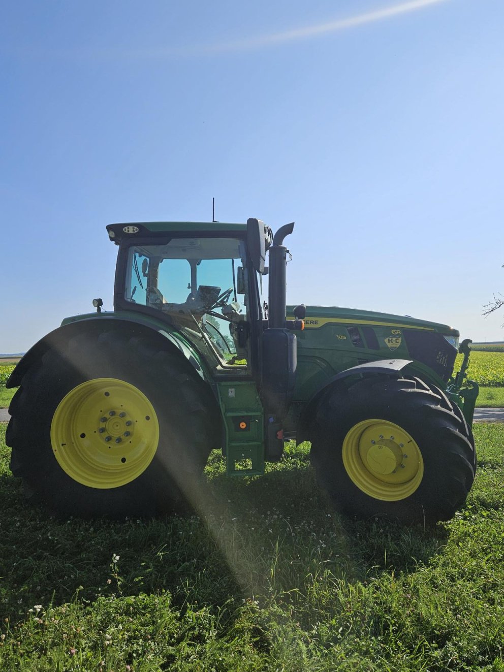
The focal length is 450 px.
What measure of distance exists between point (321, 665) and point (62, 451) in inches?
86.6

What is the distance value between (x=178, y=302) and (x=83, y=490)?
1646mm

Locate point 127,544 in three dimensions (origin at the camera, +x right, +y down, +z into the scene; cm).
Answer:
(-80, 134, 289)

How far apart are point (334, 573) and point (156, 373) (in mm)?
1716

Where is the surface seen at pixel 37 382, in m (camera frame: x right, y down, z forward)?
(-1.55, 0.33, 3.21)

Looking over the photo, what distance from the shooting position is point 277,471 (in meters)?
4.64

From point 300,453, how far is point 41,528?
299cm

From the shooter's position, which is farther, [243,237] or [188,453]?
[243,237]

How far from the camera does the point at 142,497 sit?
10.4ft

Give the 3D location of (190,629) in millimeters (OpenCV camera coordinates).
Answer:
(-293, 1387, 2144)

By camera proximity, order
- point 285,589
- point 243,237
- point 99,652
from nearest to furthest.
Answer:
point 99,652, point 285,589, point 243,237

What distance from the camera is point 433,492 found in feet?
10.4

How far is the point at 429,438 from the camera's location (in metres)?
3.19

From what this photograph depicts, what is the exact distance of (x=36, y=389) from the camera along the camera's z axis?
3.20 m

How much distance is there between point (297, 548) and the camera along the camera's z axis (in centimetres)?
290

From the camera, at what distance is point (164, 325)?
359cm

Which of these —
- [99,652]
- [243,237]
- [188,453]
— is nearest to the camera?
[99,652]

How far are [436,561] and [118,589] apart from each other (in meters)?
1.90

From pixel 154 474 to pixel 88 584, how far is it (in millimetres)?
843

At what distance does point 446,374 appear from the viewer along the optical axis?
441 centimetres

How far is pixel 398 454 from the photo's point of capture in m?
3.32

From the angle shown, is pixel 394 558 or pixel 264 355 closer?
pixel 394 558
